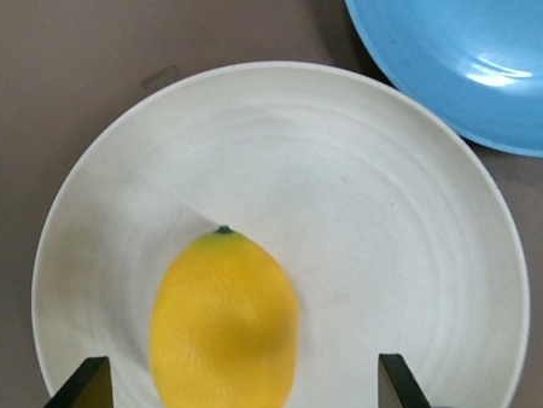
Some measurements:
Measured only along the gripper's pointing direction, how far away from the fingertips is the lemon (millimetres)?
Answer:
18 mm
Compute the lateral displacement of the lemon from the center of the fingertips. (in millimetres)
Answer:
8 mm left
